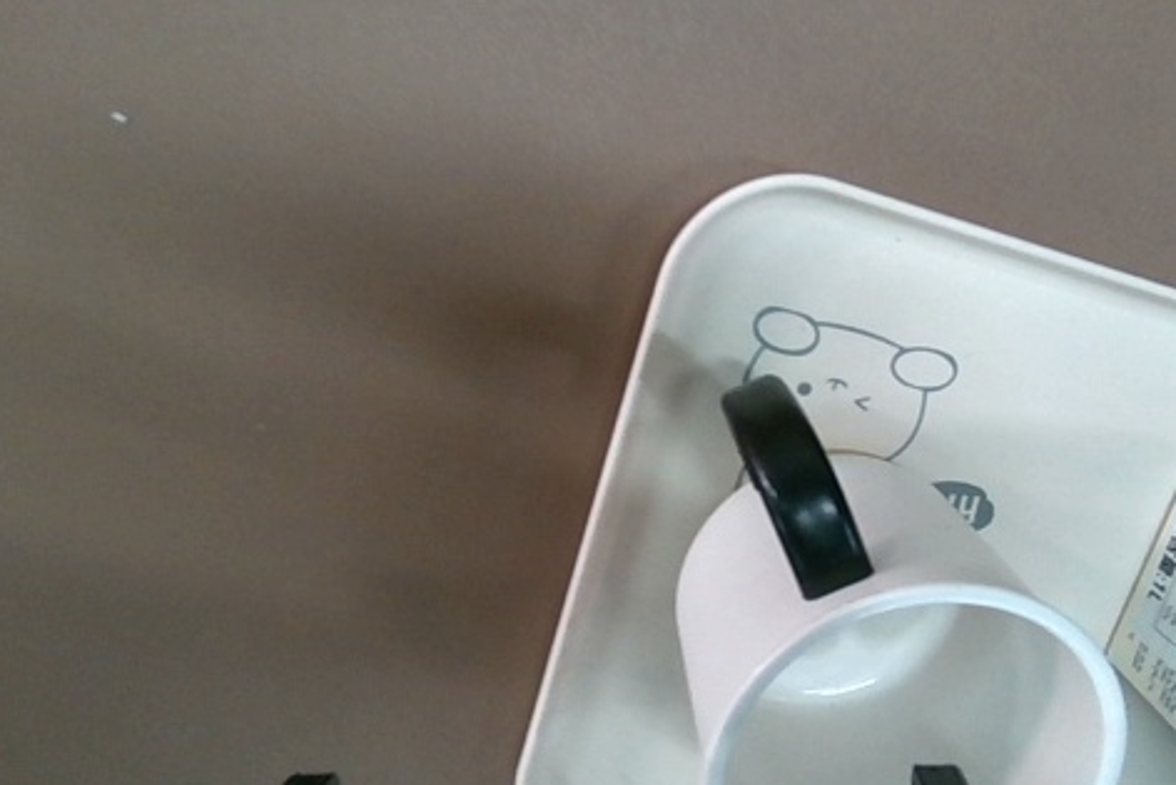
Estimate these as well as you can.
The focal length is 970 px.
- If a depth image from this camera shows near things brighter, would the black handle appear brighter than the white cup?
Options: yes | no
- yes
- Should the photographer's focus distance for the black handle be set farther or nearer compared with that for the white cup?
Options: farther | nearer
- nearer
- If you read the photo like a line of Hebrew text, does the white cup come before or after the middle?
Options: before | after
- before
